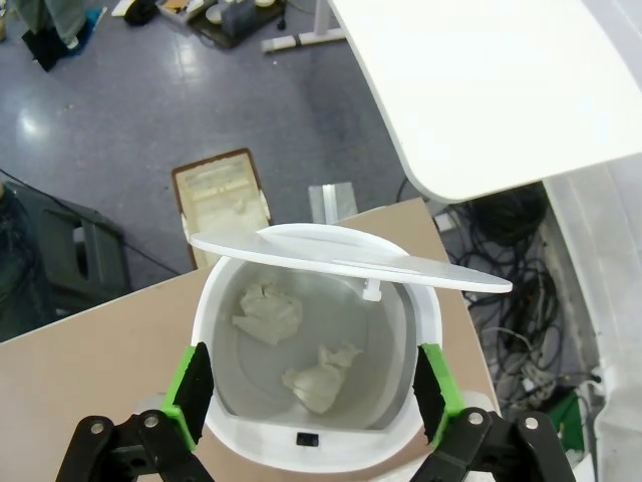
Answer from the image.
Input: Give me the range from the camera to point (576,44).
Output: Roughly 0.45 m.
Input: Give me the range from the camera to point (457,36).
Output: Roughly 0.41 m.
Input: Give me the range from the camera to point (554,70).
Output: Roughly 0.42 m.
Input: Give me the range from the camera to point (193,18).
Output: Roughly 1.34 m.
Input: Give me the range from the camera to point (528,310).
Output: Roughly 1.26 m.
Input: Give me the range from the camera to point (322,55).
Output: Roughly 1.41 m.
